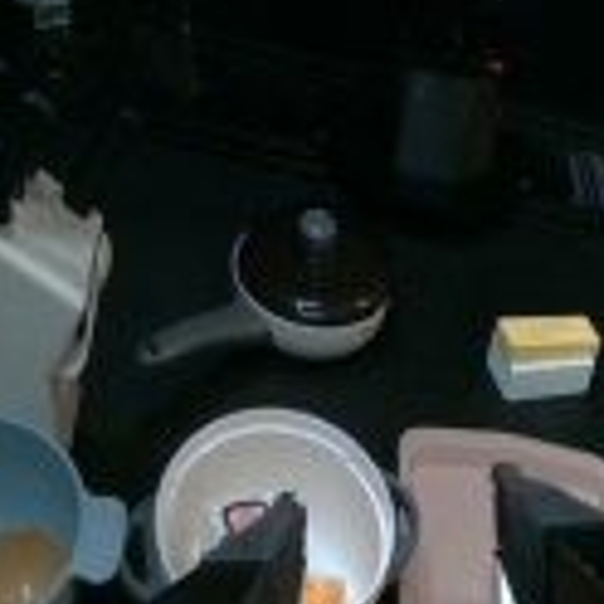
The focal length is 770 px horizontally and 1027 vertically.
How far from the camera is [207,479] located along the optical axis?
1.364ft

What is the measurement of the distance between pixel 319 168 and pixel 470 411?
298 mm

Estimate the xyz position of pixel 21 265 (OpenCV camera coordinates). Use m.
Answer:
(-0.139, -0.013, 0.402)

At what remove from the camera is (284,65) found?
0.917m

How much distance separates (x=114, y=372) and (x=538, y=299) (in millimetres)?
359

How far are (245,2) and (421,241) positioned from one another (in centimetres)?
38.4

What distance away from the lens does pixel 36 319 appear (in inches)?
16.17

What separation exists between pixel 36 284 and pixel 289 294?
20.2cm

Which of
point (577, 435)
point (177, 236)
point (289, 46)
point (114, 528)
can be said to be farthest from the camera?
point (289, 46)

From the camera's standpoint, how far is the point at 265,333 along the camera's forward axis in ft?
1.824

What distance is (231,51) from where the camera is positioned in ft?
3.060

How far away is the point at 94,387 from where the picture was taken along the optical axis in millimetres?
536

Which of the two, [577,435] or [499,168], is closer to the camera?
[577,435]

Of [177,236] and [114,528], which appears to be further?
[177,236]

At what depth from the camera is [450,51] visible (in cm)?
74.6

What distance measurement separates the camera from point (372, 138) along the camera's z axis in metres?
0.796

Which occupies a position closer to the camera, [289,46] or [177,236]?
[177,236]

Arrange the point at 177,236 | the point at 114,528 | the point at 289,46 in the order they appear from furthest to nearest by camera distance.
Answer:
the point at 289,46 → the point at 177,236 → the point at 114,528

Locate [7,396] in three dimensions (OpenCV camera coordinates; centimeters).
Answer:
(-15.7, 3.9, 42.7)

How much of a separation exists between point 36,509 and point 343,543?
16.3 cm

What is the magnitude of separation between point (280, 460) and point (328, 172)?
14.95 inches

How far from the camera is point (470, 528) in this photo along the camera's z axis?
477 mm

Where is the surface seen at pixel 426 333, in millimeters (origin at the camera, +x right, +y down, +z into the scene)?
(101, 19, 611)
